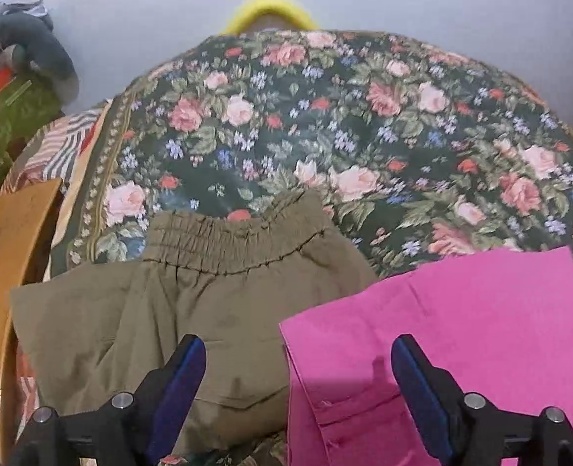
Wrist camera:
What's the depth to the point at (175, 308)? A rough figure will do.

0.24 m

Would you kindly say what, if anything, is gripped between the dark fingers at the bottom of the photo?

Nothing appears to be gripped.

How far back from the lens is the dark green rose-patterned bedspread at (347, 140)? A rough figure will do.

0.36 m

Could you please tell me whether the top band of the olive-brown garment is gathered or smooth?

The band is gathered into small puckers.

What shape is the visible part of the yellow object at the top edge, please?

A curved arch

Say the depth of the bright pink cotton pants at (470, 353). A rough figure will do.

0.13 m

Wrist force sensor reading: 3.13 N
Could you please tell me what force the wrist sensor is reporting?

3.13 N

